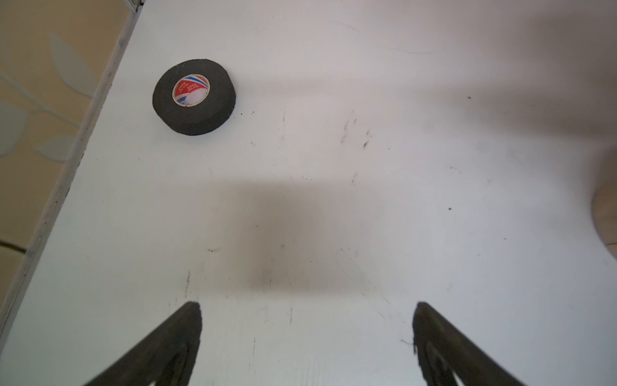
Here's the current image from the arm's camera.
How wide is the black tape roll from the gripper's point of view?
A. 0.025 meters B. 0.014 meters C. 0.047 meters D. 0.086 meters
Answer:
D.
